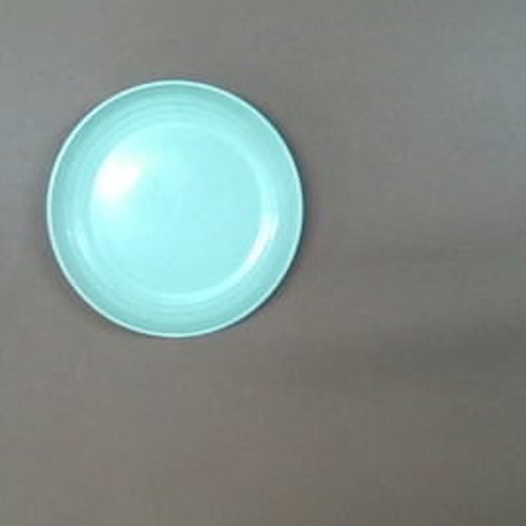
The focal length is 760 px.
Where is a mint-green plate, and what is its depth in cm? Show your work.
Location: (174, 193)
Edge pixels: (175, 80), (175, 336)
Size in the image = 336 − 80 = 256 px
Physical size ≈ 19.8 cm
Distance from the camera = focal length × physical size ÷ size in the image = 760 × 19.8 ÷ 256 = 58.8 cm
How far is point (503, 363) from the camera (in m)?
0.626
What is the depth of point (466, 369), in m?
0.627
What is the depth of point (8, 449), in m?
0.648
